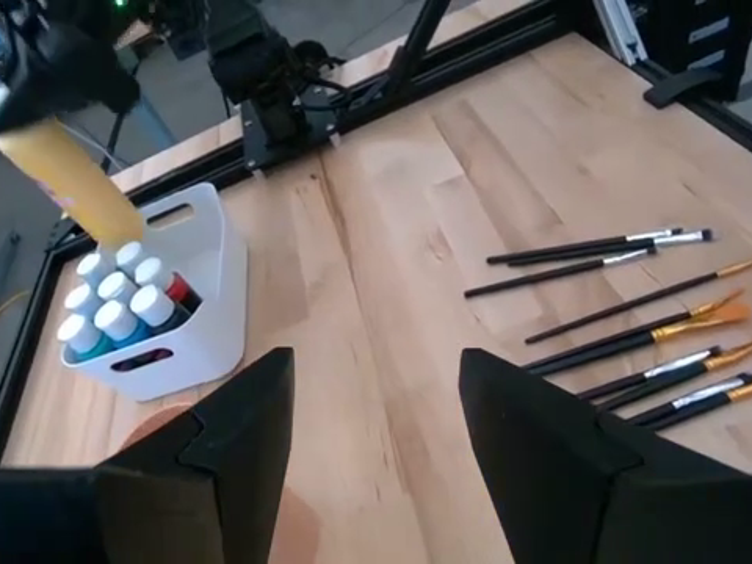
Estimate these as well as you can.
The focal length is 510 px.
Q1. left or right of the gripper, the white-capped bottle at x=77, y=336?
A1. The answer is left.

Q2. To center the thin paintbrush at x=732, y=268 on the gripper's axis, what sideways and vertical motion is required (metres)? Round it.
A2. In the gripper's own frame, pointing the fingers straight at the thin paintbrush at x=732, y=268 calls for a shift of 0.26 m right and 0.05 m down.

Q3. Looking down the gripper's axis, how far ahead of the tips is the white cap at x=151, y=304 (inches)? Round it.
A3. About 11 in, forward only.

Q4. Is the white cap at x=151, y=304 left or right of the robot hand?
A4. left

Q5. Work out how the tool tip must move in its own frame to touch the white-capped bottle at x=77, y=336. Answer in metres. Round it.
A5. It's 0.22 m left, 0.13 m down and 0.28 m forward.

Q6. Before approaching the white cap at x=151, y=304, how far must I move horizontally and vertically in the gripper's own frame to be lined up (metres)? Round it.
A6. To center the white cap at x=151, y=304 on the tool axis, the gripper moves 0.16 m left and 0.10 m down.

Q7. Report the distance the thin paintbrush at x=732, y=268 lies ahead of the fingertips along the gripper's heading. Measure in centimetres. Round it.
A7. 23 cm forward.

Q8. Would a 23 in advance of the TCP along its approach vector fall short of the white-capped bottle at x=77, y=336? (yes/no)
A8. No.

